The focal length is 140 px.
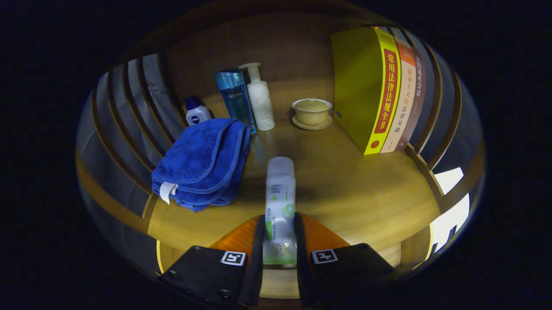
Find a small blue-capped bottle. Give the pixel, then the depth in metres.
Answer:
(196, 113), 0.288 metres

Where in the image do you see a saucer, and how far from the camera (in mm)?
(311,128), 338 mm

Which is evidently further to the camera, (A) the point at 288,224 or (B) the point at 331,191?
(B) the point at 331,191

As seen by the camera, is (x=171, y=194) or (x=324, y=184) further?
(x=324, y=184)

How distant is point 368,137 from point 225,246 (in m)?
0.302

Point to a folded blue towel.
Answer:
(202, 163)

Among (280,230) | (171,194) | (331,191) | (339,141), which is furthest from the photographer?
(339,141)

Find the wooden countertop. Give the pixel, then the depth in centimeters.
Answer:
[358,193], 21.2 centimeters

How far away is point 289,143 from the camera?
32.6cm

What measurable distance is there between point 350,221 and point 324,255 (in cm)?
15.0

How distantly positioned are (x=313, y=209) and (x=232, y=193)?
0.134 m

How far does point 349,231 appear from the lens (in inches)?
6.52

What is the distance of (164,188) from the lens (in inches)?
6.39

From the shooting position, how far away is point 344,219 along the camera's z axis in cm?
18.2

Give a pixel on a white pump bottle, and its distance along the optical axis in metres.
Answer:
(260, 99), 0.289 metres

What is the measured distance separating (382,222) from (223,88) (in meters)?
0.408

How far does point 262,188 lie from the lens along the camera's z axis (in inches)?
9.63

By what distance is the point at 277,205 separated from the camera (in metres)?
0.142

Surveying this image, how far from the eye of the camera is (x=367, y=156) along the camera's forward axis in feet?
0.894

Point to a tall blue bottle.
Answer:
(236, 99)

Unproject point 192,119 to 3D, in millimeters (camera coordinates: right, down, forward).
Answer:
(-220, -119, 296)

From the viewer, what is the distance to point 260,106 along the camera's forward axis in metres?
0.305

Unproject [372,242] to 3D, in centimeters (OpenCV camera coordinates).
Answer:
(14.2, 14.3, 14.2)
